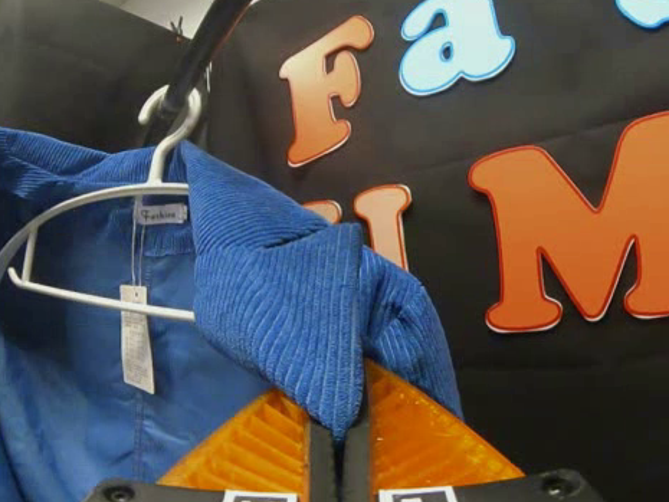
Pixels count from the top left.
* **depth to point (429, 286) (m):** 0.78
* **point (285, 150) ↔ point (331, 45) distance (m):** 0.29
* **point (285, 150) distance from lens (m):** 1.02
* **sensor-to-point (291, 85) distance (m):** 1.01
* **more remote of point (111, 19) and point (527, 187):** point (111, 19)
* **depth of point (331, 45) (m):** 0.93
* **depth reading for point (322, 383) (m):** 0.12
